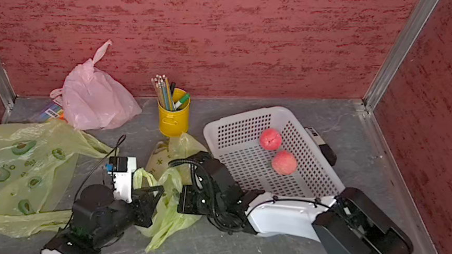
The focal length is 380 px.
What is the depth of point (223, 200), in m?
0.751
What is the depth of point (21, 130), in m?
1.047
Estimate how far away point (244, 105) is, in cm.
122.1
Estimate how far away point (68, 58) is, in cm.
114.3
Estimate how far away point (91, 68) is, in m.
1.088
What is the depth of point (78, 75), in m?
1.089
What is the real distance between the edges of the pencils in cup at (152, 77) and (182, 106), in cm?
13.6
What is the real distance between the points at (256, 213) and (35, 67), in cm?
83.7
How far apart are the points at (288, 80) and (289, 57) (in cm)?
9.2
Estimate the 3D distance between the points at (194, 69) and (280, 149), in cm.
35.5
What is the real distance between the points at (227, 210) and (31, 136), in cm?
60.3
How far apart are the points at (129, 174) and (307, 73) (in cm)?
71.9
